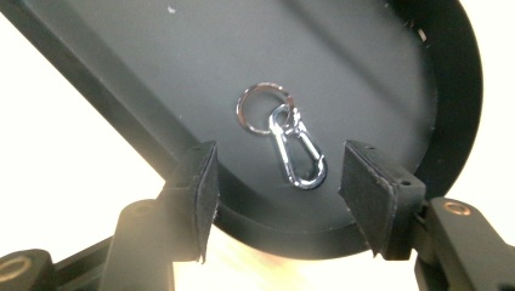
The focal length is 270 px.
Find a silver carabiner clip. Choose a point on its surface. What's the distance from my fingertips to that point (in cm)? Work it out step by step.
Where the fingertips would meet: at (278, 160), depth ≈ 11.2 cm
Silver carabiner clip: at (287, 130), depth ≈ 14.9 cm
Ahead = object depth - fingertip depth = 14.9 - 11.2 = 3.7 cm
Right of the fingertips ≈ 0.8 cm
Down from the fingertips ≈ -1.5 cm
Distance = √(ahead² + right² + down²) = √(3.7² + 0.8² + (-1.5)²) = 4.1 cm
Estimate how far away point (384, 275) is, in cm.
15.7
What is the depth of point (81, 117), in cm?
14.8
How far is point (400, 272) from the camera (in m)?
0.157
